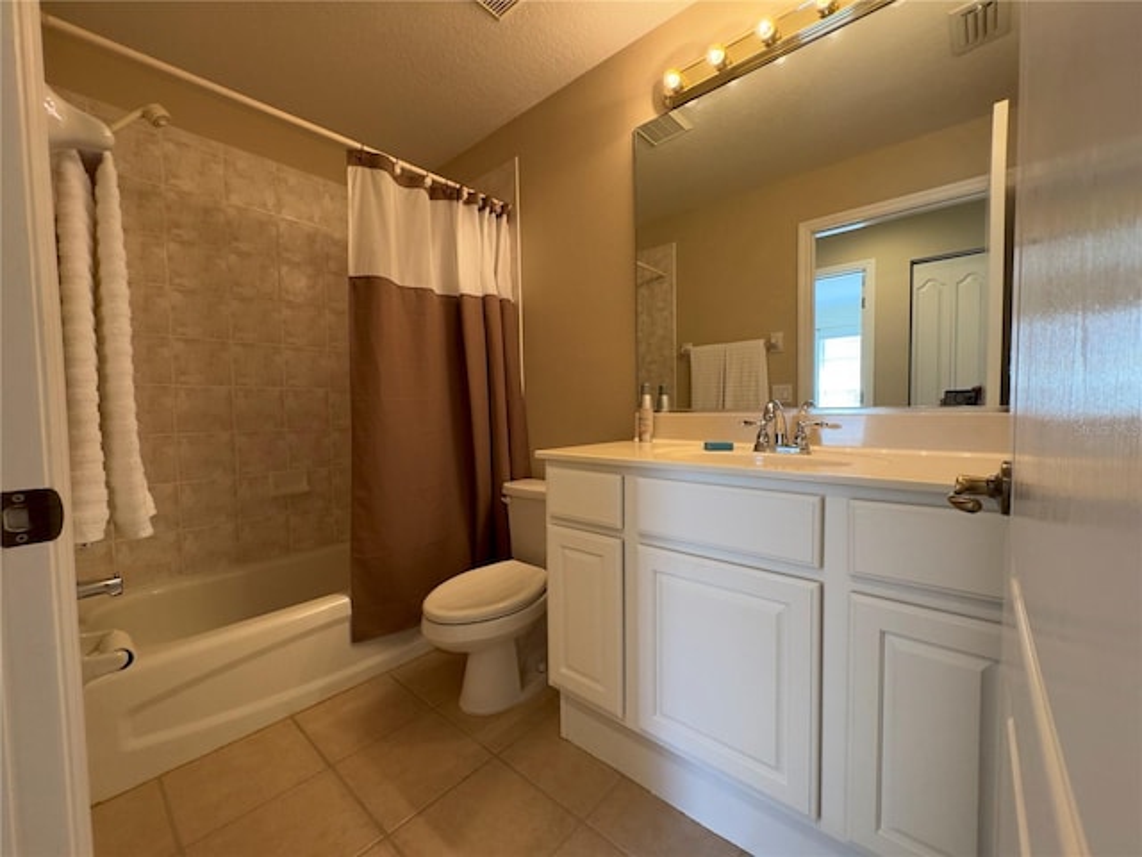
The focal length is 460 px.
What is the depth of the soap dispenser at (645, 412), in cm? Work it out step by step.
Endpoints: (645, 383), (645, 441)
Real size ≈ 20.8 cm
Size in the image = 441 - 383 = 58 px
Distance = focal length * real size / size in the image = 460 * 20.8 / 58 = 165.0 cm
